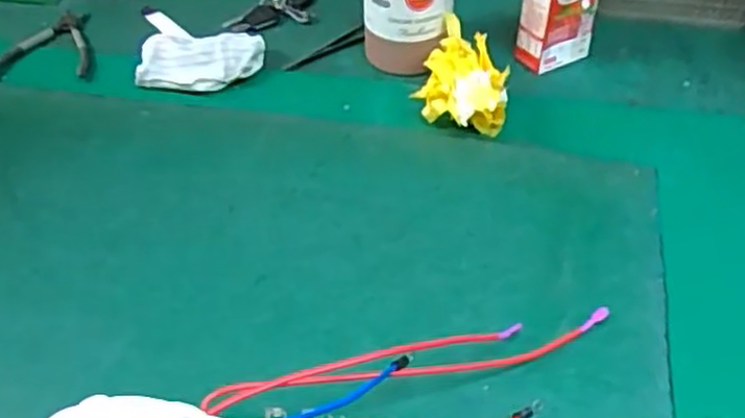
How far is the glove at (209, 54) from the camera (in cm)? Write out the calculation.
Opposite edges: (141, 47), (263, 66)
True size ≈ 13.3 cm
Apparent size = √((263 − 141)² + (66 − 47)²) = 123 px
Focal length ≈ 750 px
Distance from the camera = focal length × true size ÷ apparent size = 750 × 13.3 ÷ 123 = 81.1 cm
